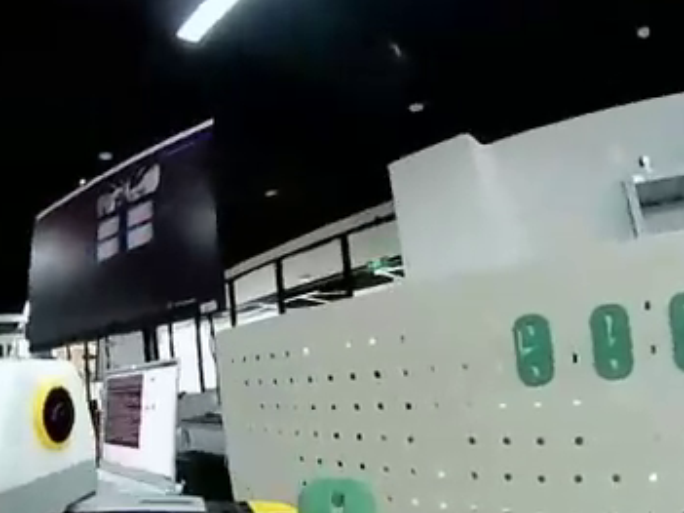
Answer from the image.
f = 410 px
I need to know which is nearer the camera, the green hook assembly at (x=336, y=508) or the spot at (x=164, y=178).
The green hook assembly at (x=336, y=508)
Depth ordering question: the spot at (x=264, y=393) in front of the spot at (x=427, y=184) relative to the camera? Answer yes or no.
Yes
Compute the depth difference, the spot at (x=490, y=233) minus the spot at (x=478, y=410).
7.9 feet
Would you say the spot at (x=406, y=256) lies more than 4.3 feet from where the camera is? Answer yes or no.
Yes
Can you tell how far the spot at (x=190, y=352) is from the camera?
18.5 feet
